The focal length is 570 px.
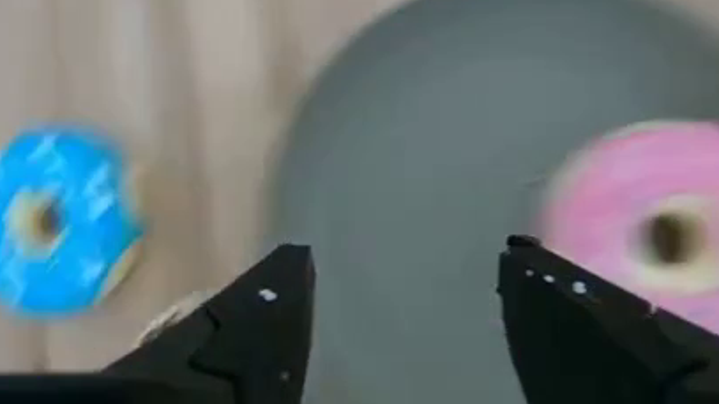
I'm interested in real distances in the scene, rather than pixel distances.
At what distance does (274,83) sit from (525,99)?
0.105 m

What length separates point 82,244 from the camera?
0.241m

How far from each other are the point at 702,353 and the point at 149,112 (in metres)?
0.244

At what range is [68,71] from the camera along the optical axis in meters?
0.268

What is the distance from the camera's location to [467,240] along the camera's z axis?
0.227 meters

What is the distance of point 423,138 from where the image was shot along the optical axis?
23.0 centimetres

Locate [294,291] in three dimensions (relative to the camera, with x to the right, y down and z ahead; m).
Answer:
(-0.009, 0.013, 0.084)

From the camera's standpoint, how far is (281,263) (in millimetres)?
91

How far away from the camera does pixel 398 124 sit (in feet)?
0.756

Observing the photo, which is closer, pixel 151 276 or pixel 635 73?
pixel 635 73

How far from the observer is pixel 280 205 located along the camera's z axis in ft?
0.754

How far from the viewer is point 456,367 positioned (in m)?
0.222

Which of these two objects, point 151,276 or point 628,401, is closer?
point 628,401

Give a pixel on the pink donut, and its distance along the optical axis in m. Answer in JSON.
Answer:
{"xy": [675, 237], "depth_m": 0.189}

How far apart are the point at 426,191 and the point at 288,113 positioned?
6.8cm

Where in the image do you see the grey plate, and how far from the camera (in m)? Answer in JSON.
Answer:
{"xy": [454, 142], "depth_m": 0.228}

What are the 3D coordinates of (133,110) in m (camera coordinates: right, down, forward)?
(-0.105, -0.043, 0.260)

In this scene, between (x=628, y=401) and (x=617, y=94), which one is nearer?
(x=628, y=401)

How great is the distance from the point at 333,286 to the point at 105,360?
118 mm
